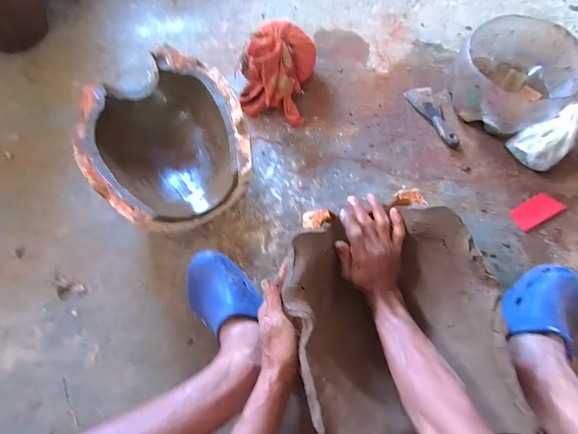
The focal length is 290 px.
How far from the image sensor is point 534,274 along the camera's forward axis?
0.496 m

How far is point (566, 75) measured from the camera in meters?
0.632

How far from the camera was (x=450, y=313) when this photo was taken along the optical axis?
445 millimetres

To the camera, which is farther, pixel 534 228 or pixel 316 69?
pixel 316 69

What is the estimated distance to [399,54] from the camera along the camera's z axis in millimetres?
765

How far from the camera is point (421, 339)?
1.366ft

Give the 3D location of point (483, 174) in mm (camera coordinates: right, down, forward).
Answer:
(426, -94, 627)

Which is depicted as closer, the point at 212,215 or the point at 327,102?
the point at 212,215

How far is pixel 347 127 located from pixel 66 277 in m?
0.678

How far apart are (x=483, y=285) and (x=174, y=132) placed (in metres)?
0.639

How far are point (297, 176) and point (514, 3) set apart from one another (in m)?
0.837

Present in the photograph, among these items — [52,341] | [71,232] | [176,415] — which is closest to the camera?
[176,415]

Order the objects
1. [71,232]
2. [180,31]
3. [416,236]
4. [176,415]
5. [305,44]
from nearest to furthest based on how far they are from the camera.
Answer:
1. [176,415]
2. [416,236]
3. [71,232]
4. [305,44]
5. [180,31]

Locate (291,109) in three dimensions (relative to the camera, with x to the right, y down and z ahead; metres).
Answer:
(0.007, -0.248, 0.668)

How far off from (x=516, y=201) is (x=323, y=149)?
0.423 meters

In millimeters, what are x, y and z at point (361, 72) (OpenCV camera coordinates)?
(188, -373, 743)

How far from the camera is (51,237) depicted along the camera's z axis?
0.610 meters

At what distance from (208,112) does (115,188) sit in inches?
9.53

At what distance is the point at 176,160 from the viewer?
633mm

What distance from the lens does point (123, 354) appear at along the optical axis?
1.705 feet

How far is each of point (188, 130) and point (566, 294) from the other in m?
0.761

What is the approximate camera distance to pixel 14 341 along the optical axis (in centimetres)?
53.3

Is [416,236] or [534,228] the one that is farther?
[534,228]
